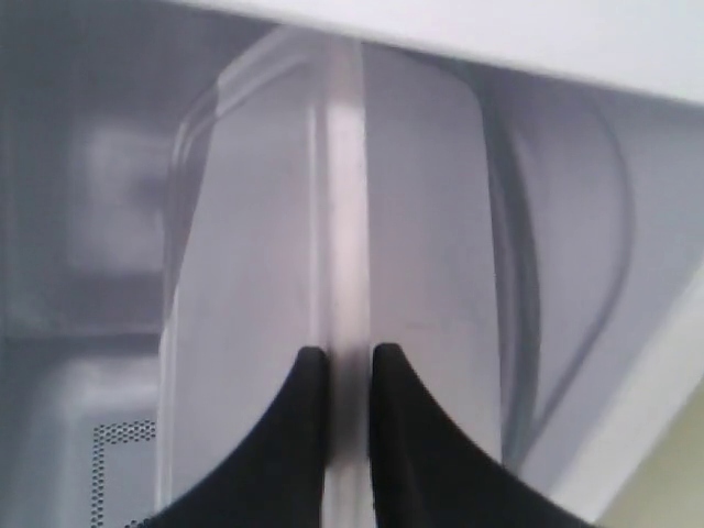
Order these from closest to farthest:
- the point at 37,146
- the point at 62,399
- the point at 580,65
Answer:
the point at 580,65, the point at 37,146, the point at 62,399

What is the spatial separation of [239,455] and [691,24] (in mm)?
93

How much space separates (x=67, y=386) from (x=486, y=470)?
33.5cm

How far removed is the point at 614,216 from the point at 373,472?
0.089m

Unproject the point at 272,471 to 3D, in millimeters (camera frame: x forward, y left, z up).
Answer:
(71, 10, -30)

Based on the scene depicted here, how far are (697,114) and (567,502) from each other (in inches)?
4.35

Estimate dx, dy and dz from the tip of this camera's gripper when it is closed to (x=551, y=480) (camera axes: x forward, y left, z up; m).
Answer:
(0.036, -0.058, -0.036)

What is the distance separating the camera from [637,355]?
138 millimetres

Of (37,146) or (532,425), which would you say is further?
(37,146)

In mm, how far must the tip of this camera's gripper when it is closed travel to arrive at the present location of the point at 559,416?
72

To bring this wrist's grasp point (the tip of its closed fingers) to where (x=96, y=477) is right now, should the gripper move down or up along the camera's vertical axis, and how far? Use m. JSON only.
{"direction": "down", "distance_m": 0.102}

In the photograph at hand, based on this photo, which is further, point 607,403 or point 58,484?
point 58,484

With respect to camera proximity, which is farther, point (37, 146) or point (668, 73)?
point (37, 146)

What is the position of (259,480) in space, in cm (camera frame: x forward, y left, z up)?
(6.9, 1.1, -3.0)

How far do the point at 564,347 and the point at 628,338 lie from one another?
22 mm

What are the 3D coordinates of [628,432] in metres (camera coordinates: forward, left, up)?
(0.149, -0.076, -0.052)

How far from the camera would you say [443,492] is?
0.065 m

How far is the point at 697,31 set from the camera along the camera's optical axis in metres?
0.086

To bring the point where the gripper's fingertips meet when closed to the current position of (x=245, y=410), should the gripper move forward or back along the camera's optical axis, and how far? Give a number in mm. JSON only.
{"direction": "forward", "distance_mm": 61}

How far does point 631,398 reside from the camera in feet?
0.472

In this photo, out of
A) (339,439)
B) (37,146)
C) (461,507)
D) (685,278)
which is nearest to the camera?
(461,507)

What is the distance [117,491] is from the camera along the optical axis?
305 millimetres

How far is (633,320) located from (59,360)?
338 mm

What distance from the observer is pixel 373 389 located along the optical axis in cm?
10.6

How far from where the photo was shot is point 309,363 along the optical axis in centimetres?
10.5

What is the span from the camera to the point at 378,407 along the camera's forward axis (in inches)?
3.82

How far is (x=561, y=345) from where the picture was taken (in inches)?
6.22
